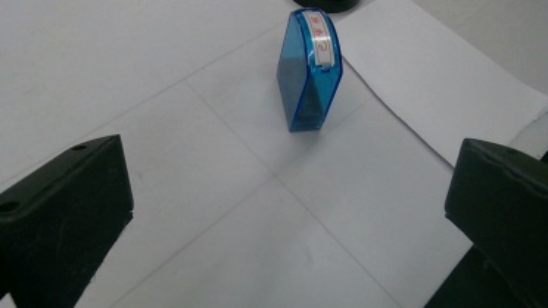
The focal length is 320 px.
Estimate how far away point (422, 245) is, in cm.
18.1
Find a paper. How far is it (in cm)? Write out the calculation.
Location: (451, 93)
Edge pixels: (342, 20), (511, 138)
Size in pixels = sqrt((511 - 342)^2 + (138 - 20)^2) = 206 px
Real size ≈ 15.0 cm
Distance = focal length * real size / size in pixels = 320 * 15.0 / 206 = 23.3 cm
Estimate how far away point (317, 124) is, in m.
0.199
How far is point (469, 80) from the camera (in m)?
0.239
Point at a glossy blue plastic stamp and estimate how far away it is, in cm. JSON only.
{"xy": [311, 61], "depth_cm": 16.1}
